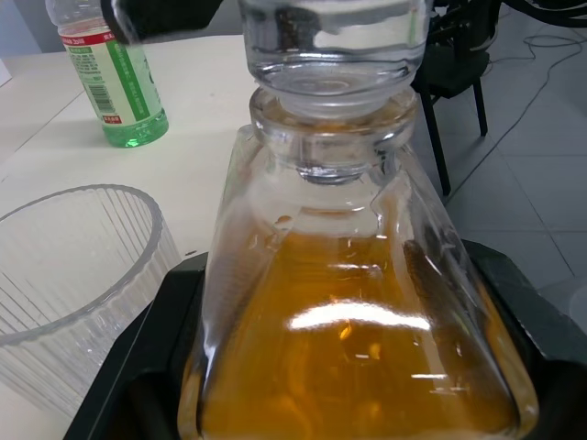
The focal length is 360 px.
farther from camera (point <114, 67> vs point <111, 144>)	point <111, 144>
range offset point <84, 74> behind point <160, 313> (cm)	25
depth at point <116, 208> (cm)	15
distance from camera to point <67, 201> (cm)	14
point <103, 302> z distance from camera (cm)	9
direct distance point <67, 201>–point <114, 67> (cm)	22
